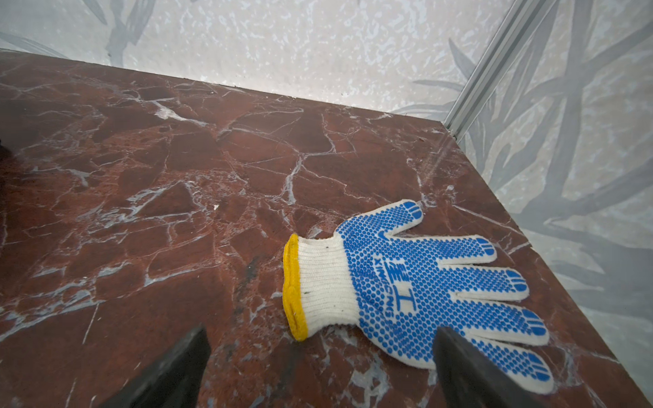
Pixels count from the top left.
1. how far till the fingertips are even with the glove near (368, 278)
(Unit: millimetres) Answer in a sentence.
In the pointing direction, the distance still to close between the jaws and the glove near (368, 278) is 76 mm.
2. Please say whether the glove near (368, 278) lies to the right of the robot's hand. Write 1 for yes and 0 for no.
1
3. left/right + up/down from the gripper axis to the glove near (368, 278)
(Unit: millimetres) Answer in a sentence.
The in-plane displacement from the gripper axis to the glove near (368, 278) amounts to 41 mm to the right and 43 mm down.
